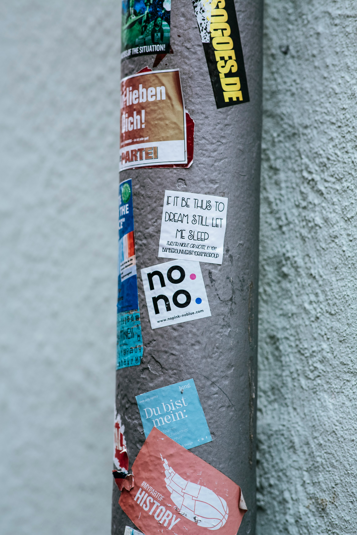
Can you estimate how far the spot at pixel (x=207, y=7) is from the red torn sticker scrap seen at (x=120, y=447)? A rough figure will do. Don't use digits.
Thirty-four centimetres

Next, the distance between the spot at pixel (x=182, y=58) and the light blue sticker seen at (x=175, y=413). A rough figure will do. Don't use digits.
Twenty-six centimetres

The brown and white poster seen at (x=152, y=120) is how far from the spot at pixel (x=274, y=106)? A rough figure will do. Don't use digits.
Sixteen centimetres

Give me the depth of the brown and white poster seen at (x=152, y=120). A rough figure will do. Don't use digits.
Forty-seven centimetres

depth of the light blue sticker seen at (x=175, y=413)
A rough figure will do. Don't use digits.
Forty-six centimetres

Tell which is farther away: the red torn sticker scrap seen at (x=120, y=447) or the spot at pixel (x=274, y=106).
The spot at pixel (x=274, y=106)

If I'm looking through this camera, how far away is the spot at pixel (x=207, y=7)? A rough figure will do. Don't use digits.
Forty-seven centimetres

